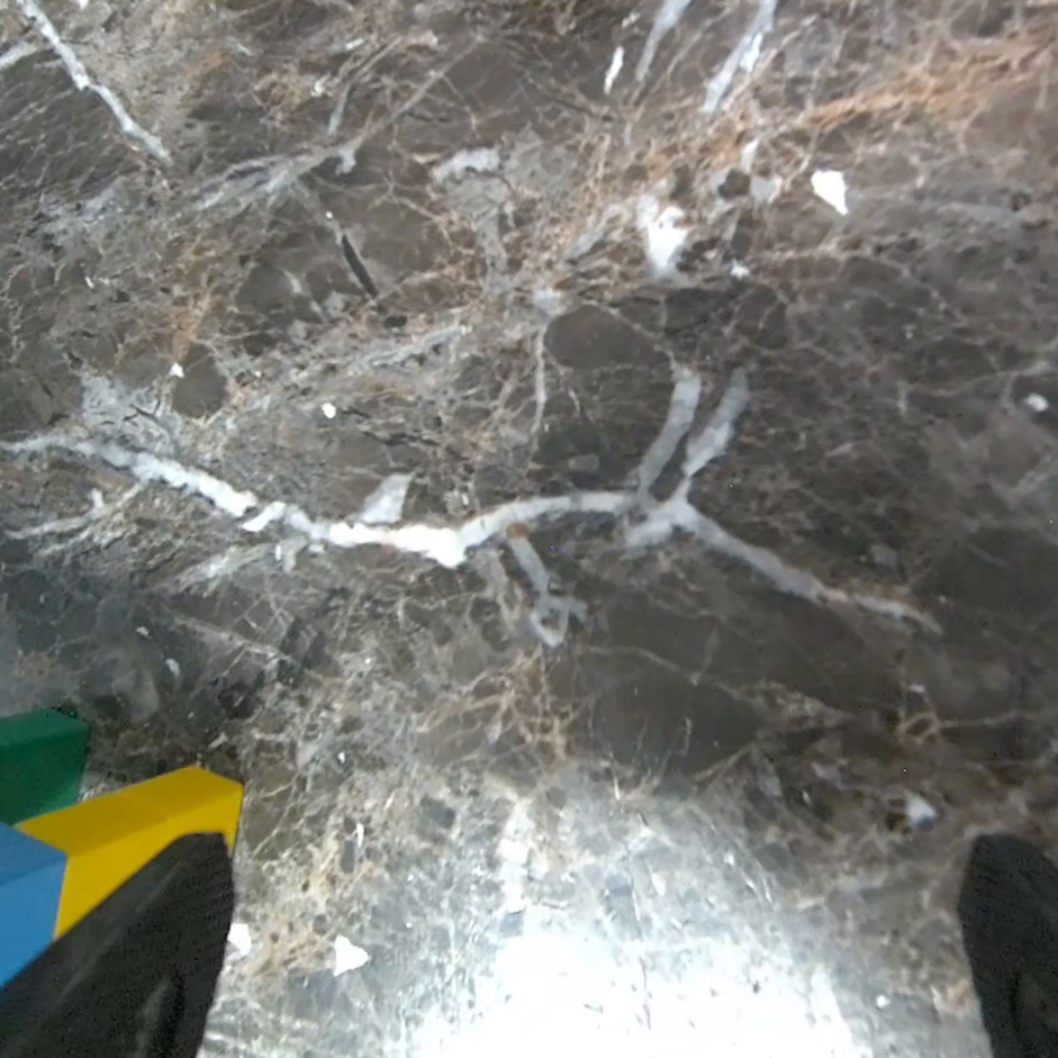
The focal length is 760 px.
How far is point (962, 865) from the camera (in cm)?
11.6
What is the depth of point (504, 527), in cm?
14.9
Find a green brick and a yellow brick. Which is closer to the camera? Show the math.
Green brick: at (6, 765), depth ≈ 16.5 cm
Yellow brick: at (118, 830), depth ≈ 14.0 cm
Comparison: 14.0 < 16.5
Closer to the camera: yellow brick
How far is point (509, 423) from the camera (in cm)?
15.1
